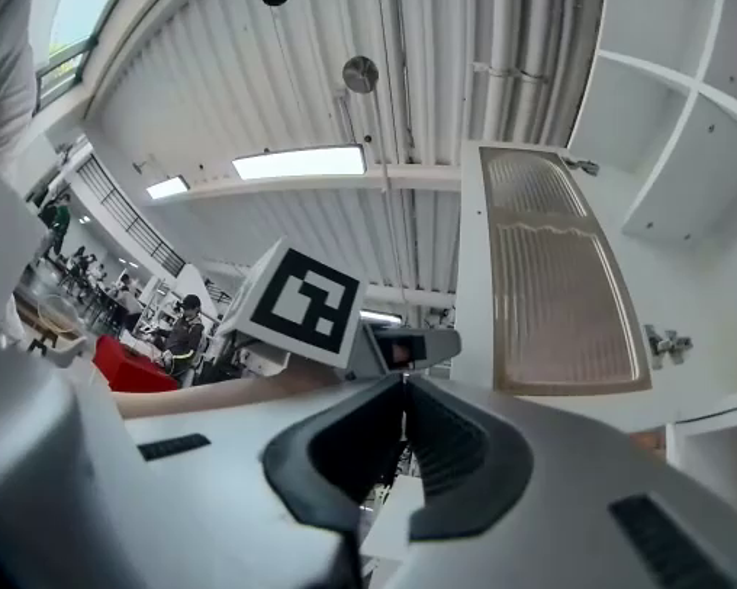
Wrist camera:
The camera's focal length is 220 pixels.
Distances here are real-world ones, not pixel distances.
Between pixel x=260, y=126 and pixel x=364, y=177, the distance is 1.10 metres.
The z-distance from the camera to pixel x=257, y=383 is 0.14 metres.
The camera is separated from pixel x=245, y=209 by 2.65 metres.
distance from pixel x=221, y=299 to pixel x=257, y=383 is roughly 5.81 metres
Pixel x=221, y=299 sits 4.85 metres from the camera.
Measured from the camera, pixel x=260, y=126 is 1.57 metres away.
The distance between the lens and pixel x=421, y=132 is 1.29 metres.
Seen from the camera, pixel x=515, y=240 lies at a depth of 0.28 metres.
